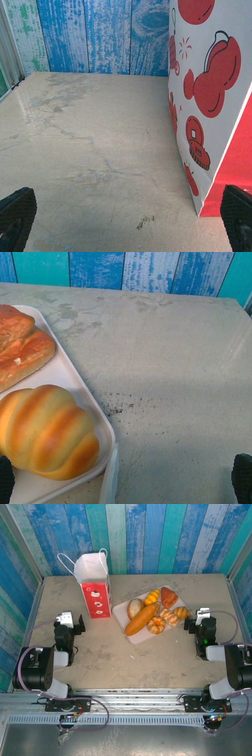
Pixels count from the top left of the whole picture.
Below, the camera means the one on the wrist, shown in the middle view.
In this wrist-cam shot, is the ridged roll at pixel <43, 431> on the left or the right side of the fingers?
Answer: left
How deep is the ridged roll at pixel <43, 431> relative to the fingertips, in the gripper's pointing direction?
Answer: approximately 5.1 cm
